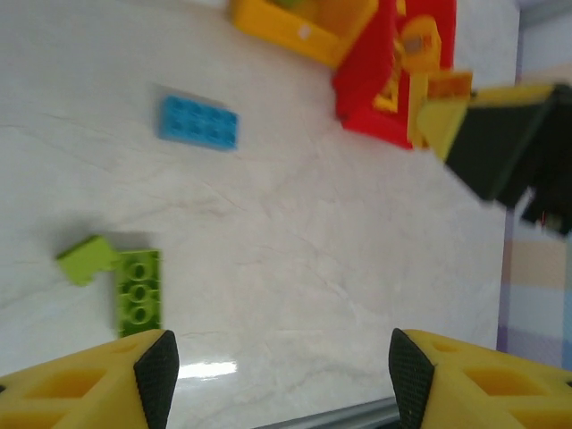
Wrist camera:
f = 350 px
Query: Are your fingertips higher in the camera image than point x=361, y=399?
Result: yes
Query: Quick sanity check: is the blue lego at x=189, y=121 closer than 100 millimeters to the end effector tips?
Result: no
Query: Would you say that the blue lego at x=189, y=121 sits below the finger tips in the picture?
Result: no
